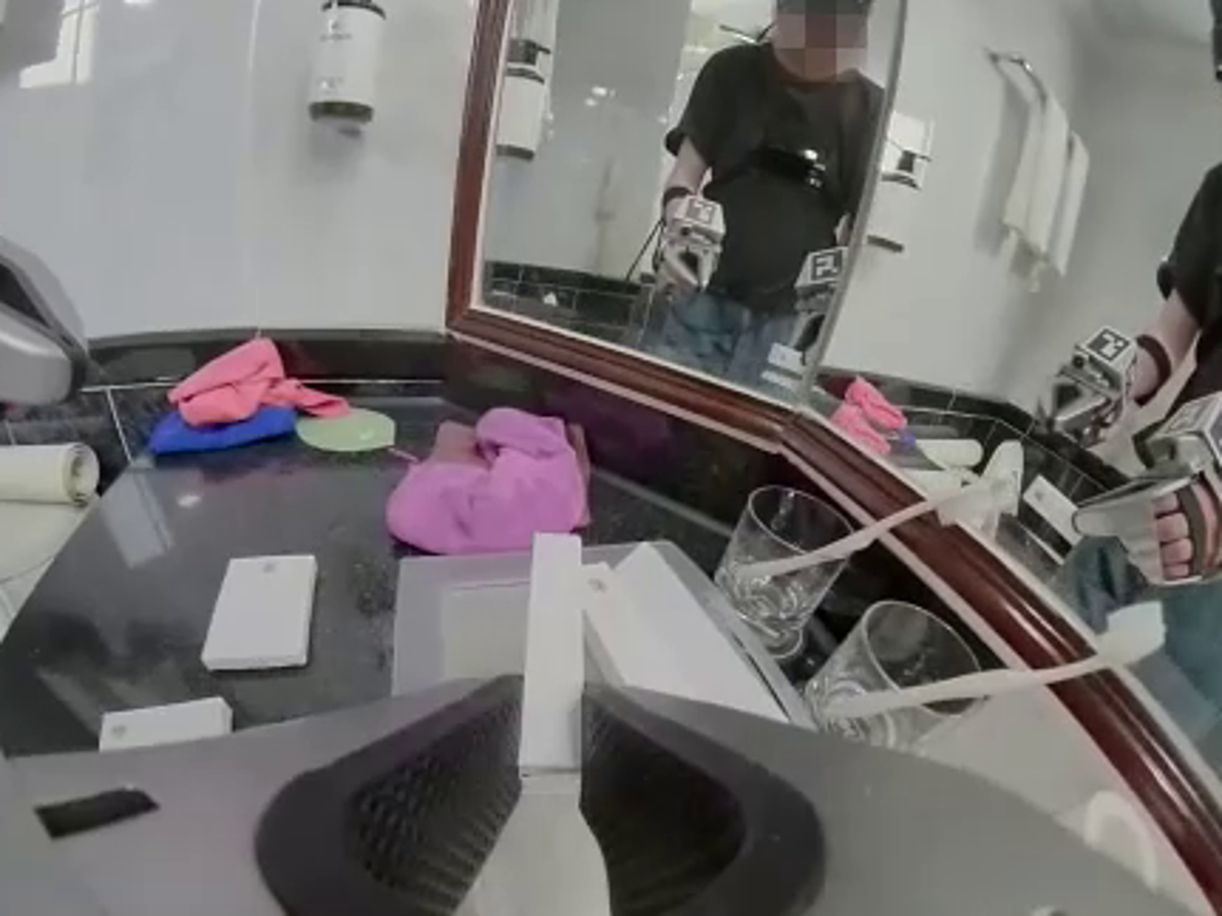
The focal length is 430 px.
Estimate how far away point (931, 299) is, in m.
0.70
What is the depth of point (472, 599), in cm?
23.5
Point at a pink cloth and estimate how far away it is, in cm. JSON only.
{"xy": [486, 494], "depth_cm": 31.9}
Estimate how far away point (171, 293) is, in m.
0.38
